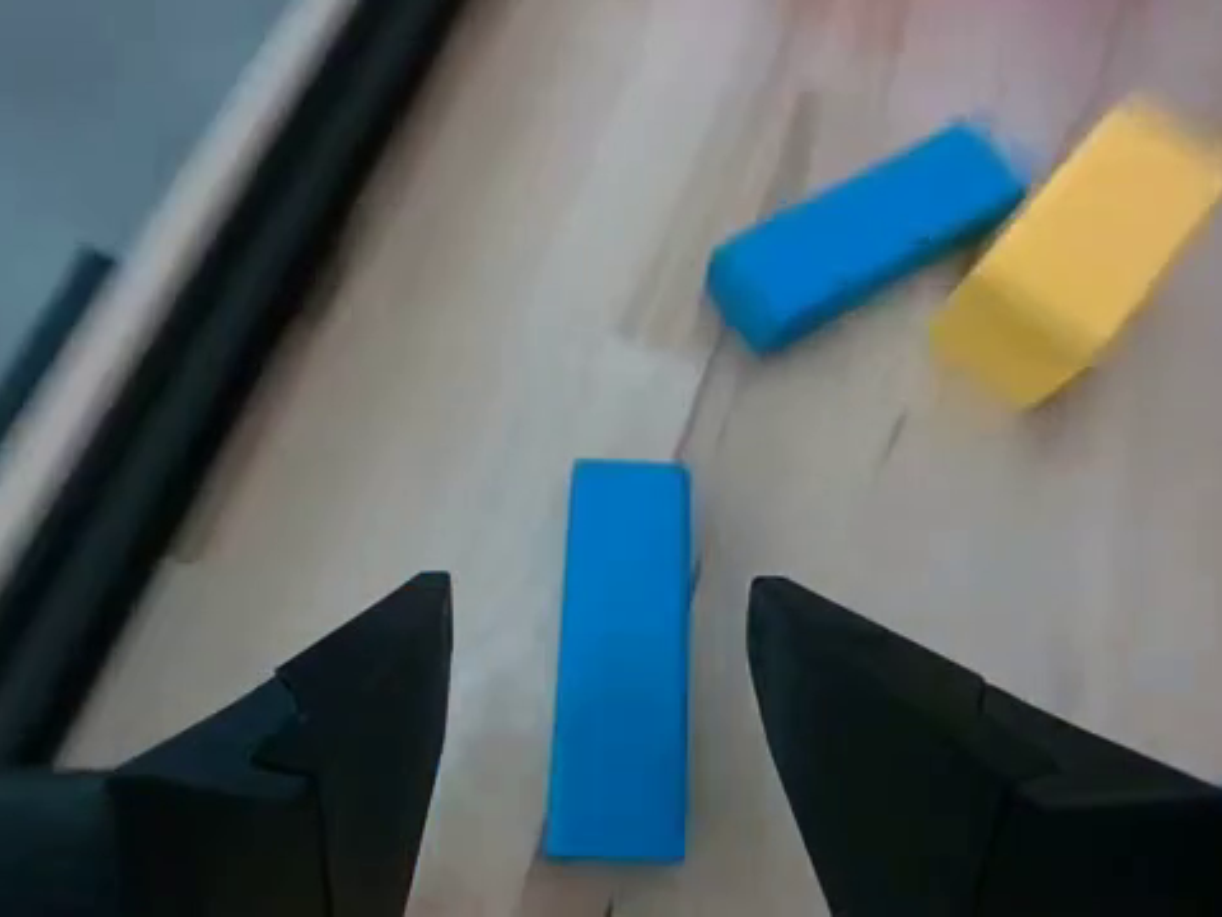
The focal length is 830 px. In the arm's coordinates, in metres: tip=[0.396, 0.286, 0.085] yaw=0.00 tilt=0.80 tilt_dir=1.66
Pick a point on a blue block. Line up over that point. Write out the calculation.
Blue block: pixel (627, 648)
Spot straight below the gripper: (608, 683)
Gap right in the image ≈ 0.004 m
Gap up in the image ≈ 0.007 m
Image right, in the arm's axes = (cos(yaw), sin(yaw)) = (cos(0.00), sin(0.00)) = (1.000, 0.000)
Image up, in the arm's axes = (-sin(yaw), cos(yaw)) = (0.000, 1.000)
Move = gap right × image right + gap up × image up = 0.004 × (1.000, 0.000) + 0.007 × (0.000, 1.000) = (0.004, 0.007) m
New position = tip + move = (0.396, 0.286) + (0.004, 0.007) = (0.400, 0.293) m
Length of the move = √(0.004² + 0.007²) = 0.008 m
Lined up already (within 0.02 m)? 0.008 < 0.02, so yes
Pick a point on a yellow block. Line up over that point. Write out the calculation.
Yellow block: pixel (1085, 243)
Spot straight below the gripper: (608, 683)
Gap right in the image ≈ 0.104 m
Gap up in the image ≈ 0.087 m
Image right, in the arm's axes = (cos(yaw), sin(yaw)) = (cos(0.00), sin(0.00)) = (1.000, 0.000)
Image up, in the arm's axes = (-sin(yaw), cos(yaw)) = (0.000, 1.000)
Move = gap right × image right + gap up × image up = 0.104 × (1.000, 0.000) + 0.087 × (0.000, 1.000) = (0.104, 0.087) m
New position = tip + move = (0.396, 0.286) + (0.104, 0.087) = (0.500, 0.373) m
Length of the move = √(0.104² + 0.087²) = 0.136 m
Lined up already (within 0.02 m)? 0.136 ≥ 0.02, so no
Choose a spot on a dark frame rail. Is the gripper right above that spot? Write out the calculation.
Dark frame rail: pixel (192, 383)
Spot straight below the gripper: (608, 683)
Gap right in the image ≈ -0.086 m
Gap up in the image ≈ 0.062 m
Image right, in the arm's axes = (cos(yaw), sin(yaw)) = (cos(0.00), sin(0.00)) = (1.000, 0.000)
Image up, in the arm's axes = (-sin(yaw), cos(yaw)) = (0.000, 1.000)
Move = gap right × image right + gap up × image up = -0.086 × (1.000, 0.000) + 0.062 × (0.000, 1.000) = (-0.086, 0.062) m
New position = tip + move = (0.396, 0.286) + (-0.086, 0.062) = (0.310, 0.348) m
Length of the move = √((-0.086)² + 0.062²) = 0.106 m
Lined up (within 0.02 m)? 0.106 ≥ 0.02, so no
